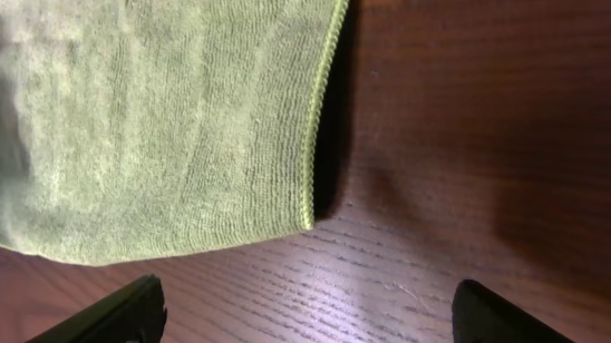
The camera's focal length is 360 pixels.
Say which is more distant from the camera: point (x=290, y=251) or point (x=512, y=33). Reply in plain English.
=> Point (x=290, y=251) is the farther one.
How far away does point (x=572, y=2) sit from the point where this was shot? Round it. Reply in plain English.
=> About 11 cm from the camera.
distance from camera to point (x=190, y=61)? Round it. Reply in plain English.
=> Somewhere near 18 cm.
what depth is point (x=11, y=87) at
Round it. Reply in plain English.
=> About 27 cm from the camera.
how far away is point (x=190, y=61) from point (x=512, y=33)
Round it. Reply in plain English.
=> I get 14 cm.
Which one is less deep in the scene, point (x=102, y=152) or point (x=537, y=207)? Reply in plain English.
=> point (x=537, y=207)
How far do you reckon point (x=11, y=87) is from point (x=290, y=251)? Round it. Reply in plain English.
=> 27 cm
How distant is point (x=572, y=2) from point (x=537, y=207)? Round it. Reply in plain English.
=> ~6 cm
